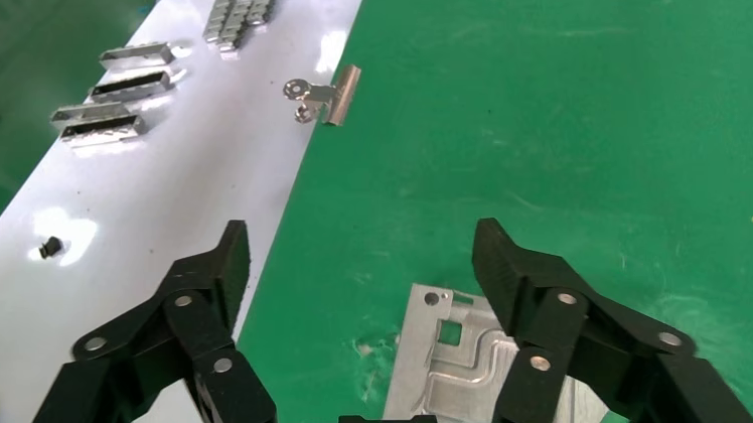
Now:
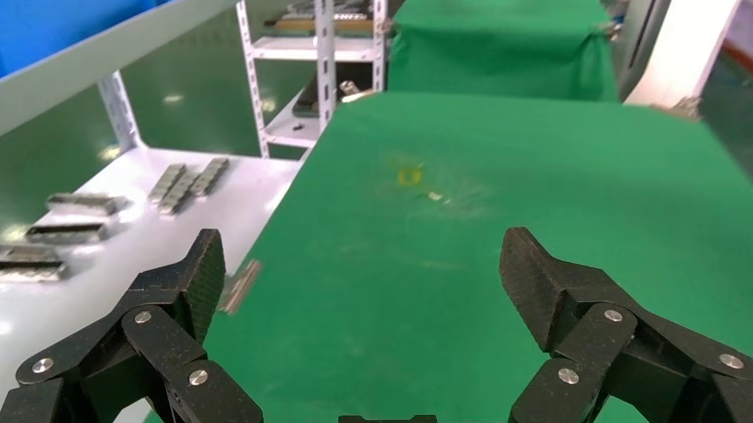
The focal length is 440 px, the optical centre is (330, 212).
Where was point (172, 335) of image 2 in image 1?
on the gripper
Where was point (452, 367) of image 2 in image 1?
[626, 142]
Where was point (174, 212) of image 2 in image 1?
[235, 47]
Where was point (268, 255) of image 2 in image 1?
[365, 57]
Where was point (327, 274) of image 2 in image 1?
[442, 65]
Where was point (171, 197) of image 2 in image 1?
[228, 32]
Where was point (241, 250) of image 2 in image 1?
[318, 74]
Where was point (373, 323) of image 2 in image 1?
[514, 109]
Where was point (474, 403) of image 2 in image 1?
[664, 177]
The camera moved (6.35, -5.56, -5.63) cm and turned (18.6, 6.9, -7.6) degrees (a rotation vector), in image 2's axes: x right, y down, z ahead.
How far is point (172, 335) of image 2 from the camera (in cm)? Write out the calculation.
Match in image 1: it moves with the camera, so can't triangulate
Depth: about 10.1 cm
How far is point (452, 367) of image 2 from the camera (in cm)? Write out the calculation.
Match in image 1: (626, 142)
Lens distortion: small
With the camera's turn undone = (626, 142) rotated by (-18.6, -6.9, 7.6) degrees = (555, 320)
Parallax in x = 555 - 452 = 103 px
Pixels from centre = 555 - 330 = 225 px
Depth = (focal length * move right - pixels from centre * move ahead) / parallax = (440 * 6.35 - 225 * (-5.63)) / 103 = (2794 - (-1266.75)) / 103 = 4060.75 / 103 = 39.4 cm
